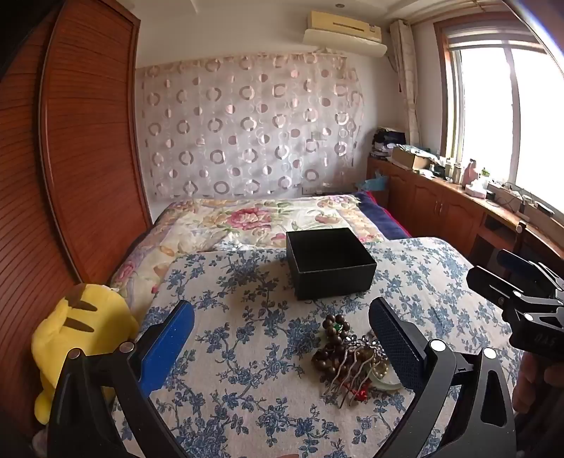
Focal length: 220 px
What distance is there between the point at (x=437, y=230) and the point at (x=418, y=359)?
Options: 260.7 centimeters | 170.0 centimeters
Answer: 170.0 centimeters
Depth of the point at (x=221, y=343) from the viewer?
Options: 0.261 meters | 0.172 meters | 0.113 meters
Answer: 0.261 meters
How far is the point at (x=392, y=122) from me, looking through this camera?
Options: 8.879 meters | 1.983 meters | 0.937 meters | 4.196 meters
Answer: 1.983 meters
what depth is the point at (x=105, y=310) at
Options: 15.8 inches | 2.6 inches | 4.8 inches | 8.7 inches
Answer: 15.8 inches
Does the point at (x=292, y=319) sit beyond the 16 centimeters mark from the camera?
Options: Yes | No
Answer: Yes
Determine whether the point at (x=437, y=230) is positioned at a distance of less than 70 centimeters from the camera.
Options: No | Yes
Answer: No
